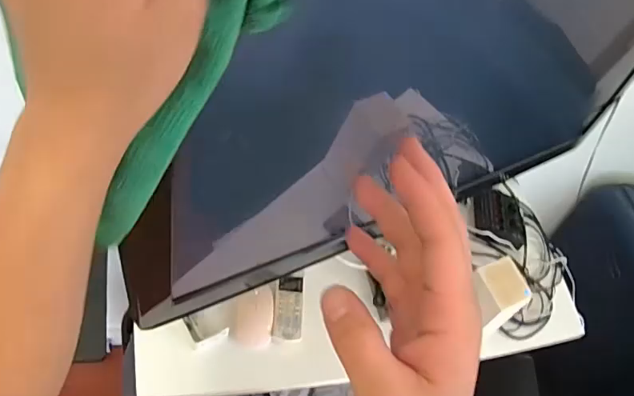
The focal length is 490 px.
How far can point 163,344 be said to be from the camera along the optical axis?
0.683m

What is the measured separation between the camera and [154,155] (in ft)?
0.787

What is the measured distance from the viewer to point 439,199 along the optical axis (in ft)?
0.744

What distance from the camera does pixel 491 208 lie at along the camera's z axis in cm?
98.2

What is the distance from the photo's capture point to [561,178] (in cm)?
115.2

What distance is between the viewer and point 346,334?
21.3 cm

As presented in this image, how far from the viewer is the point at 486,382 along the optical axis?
0.941 metres

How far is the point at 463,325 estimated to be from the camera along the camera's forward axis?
21.0 cm

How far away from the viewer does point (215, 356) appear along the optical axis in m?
0.690

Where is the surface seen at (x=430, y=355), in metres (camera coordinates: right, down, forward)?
(0.054, 0.070, 0.213)
